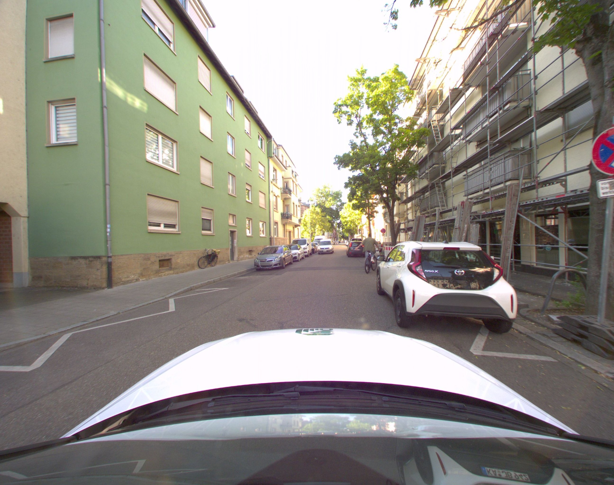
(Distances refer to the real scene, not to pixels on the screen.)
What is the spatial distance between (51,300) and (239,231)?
39.9 feet

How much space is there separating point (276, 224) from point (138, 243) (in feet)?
66.2

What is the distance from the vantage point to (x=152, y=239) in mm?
9927

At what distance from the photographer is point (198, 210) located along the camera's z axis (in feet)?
42.9

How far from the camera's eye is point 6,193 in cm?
769

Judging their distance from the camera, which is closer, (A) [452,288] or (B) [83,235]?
(A) [452,288]

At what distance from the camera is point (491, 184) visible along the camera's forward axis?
30.9 ft

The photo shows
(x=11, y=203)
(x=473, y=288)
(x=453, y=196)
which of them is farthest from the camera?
(x=453, y=196)

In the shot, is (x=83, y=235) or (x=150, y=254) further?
(x=150, y=254)

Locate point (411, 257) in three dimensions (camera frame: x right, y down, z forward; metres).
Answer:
(1.74, 0.28, 3.97)

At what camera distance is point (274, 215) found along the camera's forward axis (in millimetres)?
27419

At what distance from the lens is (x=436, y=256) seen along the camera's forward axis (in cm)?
387

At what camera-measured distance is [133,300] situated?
681 cm

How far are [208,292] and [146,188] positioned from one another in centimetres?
560

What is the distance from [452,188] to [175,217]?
14.1 metres

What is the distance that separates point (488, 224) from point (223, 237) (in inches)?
603

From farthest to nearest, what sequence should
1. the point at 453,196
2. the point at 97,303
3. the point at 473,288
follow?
the point at 453,196 > the point at 97,303 > the point at 473,288

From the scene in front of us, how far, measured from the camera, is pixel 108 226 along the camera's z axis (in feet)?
26.1

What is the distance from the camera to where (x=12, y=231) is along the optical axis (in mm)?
8207

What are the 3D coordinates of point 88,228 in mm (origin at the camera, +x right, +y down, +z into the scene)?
(-7737, -423, 7963)

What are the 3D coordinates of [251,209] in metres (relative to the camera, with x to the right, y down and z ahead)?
(-5.44, -2.79, 20.76)

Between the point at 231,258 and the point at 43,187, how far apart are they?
34.0 ft

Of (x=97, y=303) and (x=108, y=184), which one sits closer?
(x=97, y=303)
